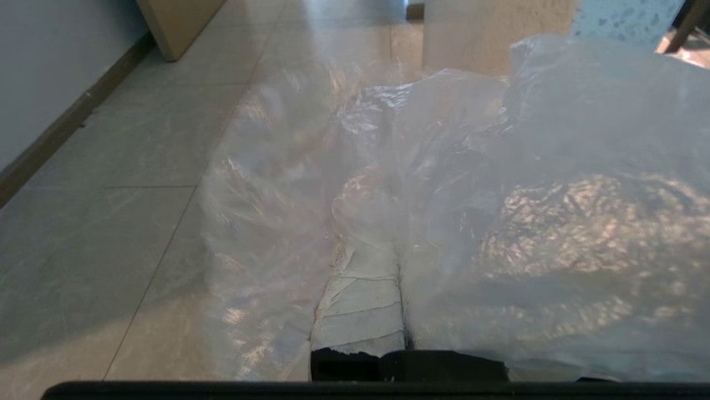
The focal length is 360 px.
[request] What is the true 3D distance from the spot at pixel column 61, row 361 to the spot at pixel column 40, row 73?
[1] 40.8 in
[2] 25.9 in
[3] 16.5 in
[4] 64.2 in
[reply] [1] 40.8 in
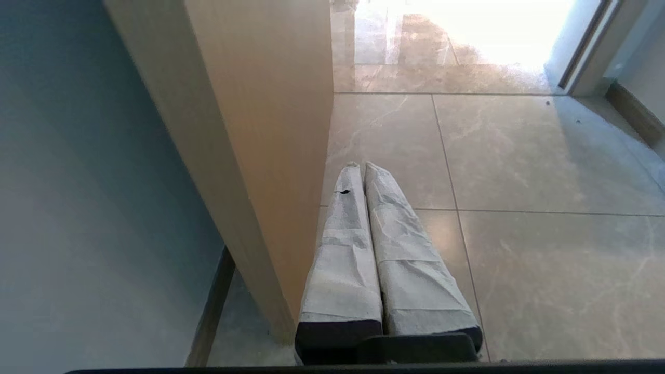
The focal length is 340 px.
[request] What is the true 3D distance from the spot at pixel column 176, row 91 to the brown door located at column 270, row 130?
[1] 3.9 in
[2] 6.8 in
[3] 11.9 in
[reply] [2] 6.8 in
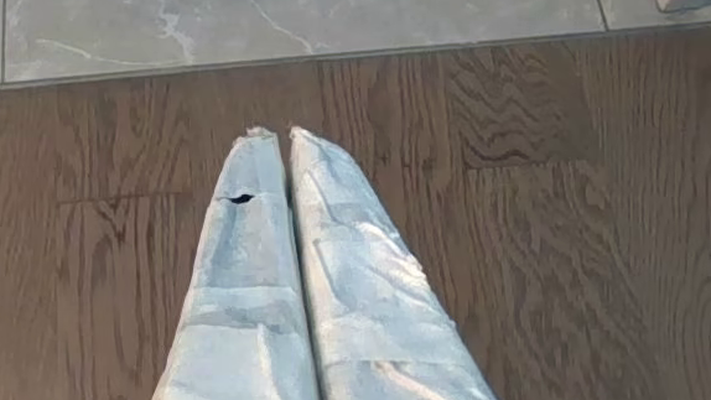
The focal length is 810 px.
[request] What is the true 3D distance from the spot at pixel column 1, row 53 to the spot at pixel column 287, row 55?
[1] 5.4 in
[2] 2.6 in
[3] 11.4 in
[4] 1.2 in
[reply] [3] 11.4 in
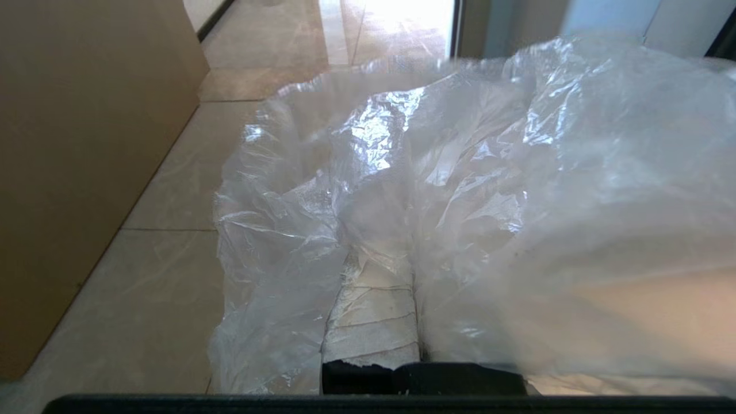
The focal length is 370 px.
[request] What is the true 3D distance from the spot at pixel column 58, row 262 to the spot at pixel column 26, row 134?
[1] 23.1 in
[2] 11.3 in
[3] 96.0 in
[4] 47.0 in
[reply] [2] 11.3 in
